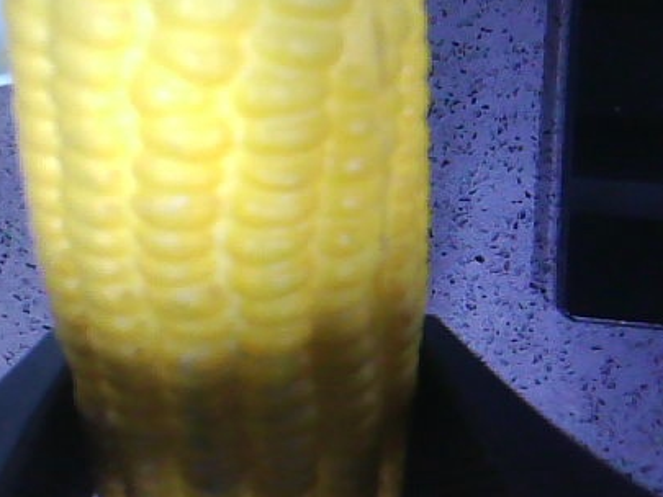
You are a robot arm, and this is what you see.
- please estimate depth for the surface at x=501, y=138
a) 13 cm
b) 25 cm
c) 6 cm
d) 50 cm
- b) 25 cm
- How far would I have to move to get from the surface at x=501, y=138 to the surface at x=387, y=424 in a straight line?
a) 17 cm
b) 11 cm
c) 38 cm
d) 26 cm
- a) 17 cm
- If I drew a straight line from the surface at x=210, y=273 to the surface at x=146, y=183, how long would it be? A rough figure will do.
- 1 cm.
